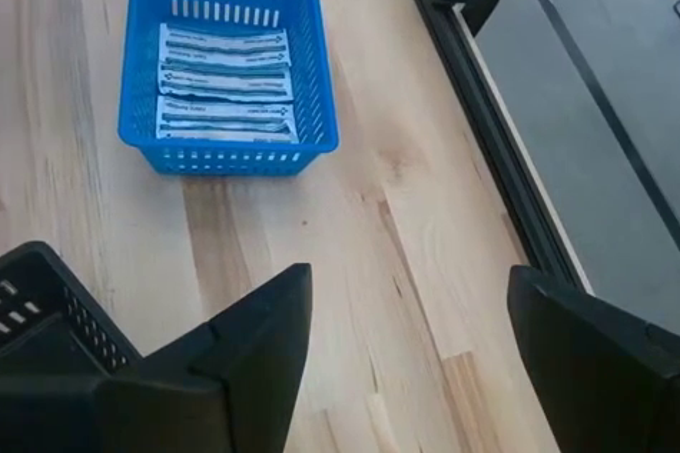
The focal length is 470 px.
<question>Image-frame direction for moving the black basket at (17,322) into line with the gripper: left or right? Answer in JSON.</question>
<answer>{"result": "right"}</answer>
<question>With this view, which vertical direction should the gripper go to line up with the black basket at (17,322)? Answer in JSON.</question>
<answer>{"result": "down"}</answer>
